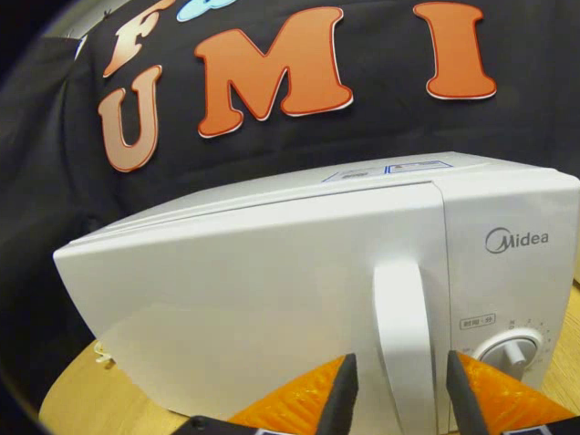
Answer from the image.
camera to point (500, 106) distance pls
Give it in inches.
Approx. 16.9 in
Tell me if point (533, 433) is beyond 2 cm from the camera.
Yes
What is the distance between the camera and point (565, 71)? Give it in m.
Approx. 0.346 m
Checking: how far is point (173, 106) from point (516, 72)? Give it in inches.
Approx. 31.9 in
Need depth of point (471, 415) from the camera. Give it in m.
Approx. 0.064 m
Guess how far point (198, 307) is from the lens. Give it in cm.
Approx. 16.4 cm
